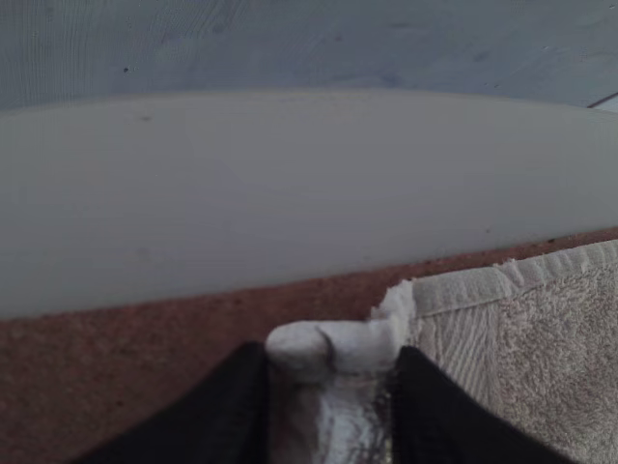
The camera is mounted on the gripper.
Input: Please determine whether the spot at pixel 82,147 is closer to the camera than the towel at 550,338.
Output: yes
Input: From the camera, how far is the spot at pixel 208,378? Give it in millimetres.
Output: 78 mm
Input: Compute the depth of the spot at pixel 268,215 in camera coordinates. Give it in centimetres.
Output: 11.7 cm
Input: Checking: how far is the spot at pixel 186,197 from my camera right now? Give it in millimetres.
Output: 109 mm
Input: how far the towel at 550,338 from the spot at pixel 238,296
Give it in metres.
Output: 0.090 m
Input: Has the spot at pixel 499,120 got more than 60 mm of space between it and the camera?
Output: yes
